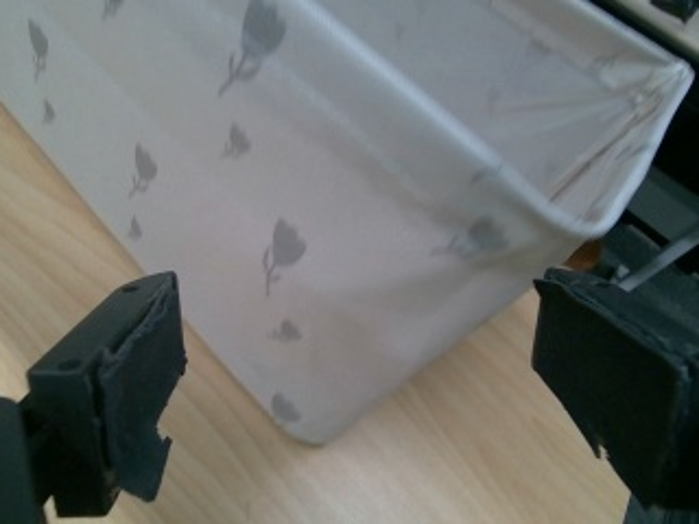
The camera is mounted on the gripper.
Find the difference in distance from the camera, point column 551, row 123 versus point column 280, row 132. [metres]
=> 0.211m
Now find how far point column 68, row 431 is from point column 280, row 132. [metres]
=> 0.125m
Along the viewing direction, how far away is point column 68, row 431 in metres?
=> 0.061m
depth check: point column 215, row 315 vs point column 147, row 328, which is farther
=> point column 215, row 315
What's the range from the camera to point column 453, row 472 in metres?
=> 0.290m
